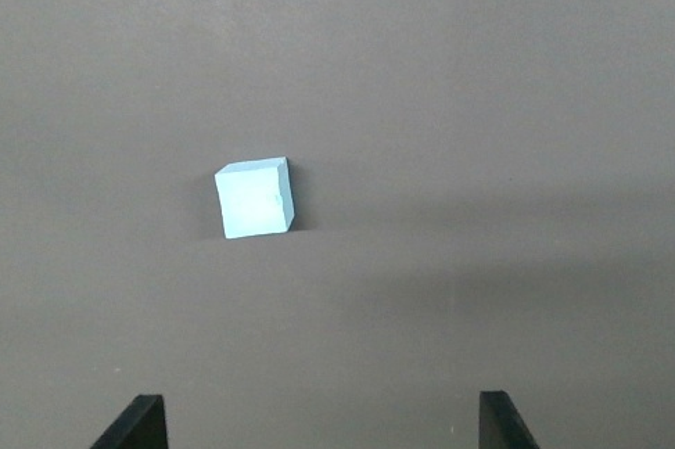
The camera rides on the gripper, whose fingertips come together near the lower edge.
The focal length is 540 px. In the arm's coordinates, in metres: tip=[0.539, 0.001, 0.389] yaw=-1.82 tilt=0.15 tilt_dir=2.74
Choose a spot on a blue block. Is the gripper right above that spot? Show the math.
Blue block: pixel (254, 198)
Spot straight below the gripper: (357, 193)
Offset right in the picture: about -0.093 m
Offset up in the picture: about 0.007 m
Picture right, in the arm's axes = (cos(yaw), sin(yaw)) = (cos(-1.82), sin(-1.82)) = (-0.247, -0.969)
Picture up, in the arm's axes = (-sin(yaw), cos(yaw)) = (0.969, -0.247)
Move = offset right * picture right + offset up * picture up = -0.093 * (-0.247, -0.969) + 0.007 * (0.969, -0.247) = (0.030, 0.088) m
New position = tip + move = (0.539, 0.001) + (0.030, 0.088) = (0.569, 0.089) m
Length of the move = sqrt(0.030^2 + 0.088^2) = 0.093 m
Lined up (within 0.02 m)? 0.093 >= 0.02, so no
